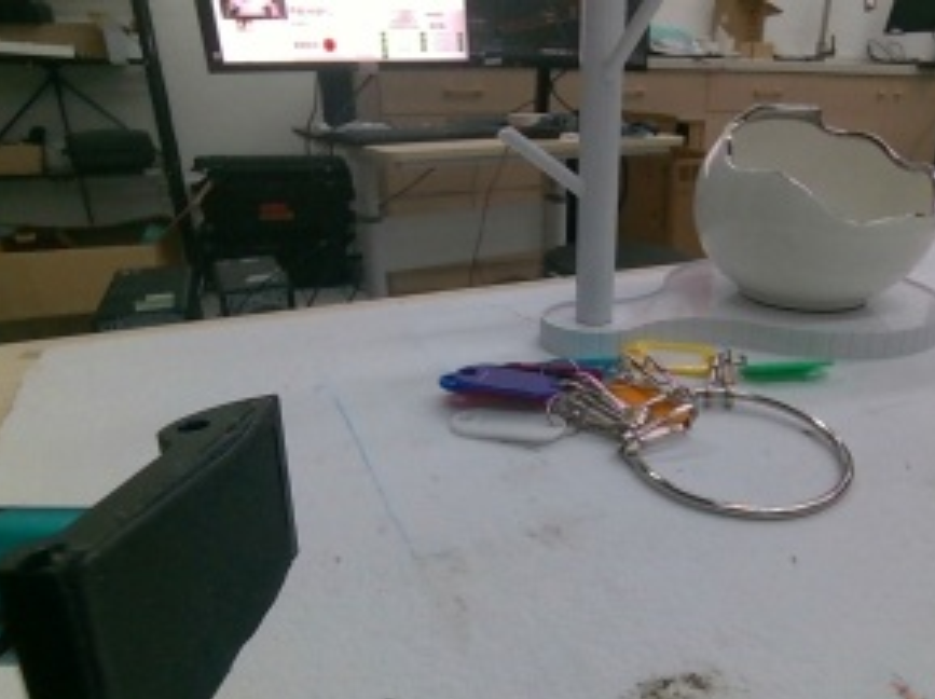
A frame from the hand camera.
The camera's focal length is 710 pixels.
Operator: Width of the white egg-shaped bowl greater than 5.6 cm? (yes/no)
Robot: Yes
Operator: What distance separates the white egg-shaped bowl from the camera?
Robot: 35.3 cm
